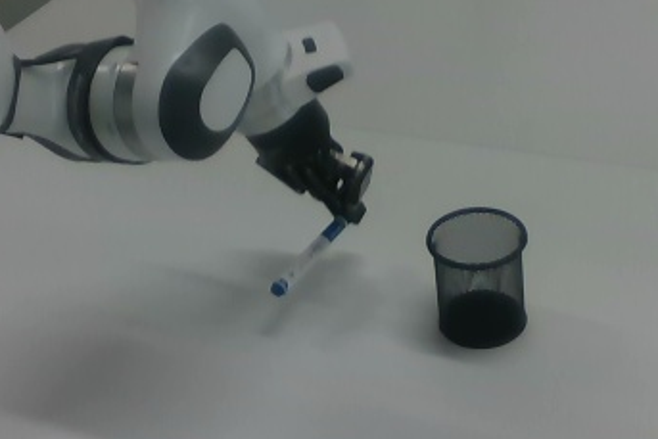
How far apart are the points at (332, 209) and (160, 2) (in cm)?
33.2
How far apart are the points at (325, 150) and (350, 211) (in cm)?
10.4
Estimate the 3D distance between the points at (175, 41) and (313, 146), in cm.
20.2
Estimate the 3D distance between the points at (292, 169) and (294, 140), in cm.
6.7
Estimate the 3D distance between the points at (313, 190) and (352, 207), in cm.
4.1
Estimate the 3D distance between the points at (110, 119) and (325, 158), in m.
0.231
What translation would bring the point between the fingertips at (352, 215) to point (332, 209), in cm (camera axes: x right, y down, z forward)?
-1.9, -0.6, -1.4
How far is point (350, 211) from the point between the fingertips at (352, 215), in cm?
2.5
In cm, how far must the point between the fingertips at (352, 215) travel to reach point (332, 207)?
2.6
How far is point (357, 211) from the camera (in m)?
1.142
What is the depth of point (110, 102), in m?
0.907
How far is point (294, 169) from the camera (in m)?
1.101
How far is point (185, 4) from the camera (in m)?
0.904
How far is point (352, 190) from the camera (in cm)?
108.9
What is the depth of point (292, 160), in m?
1.052
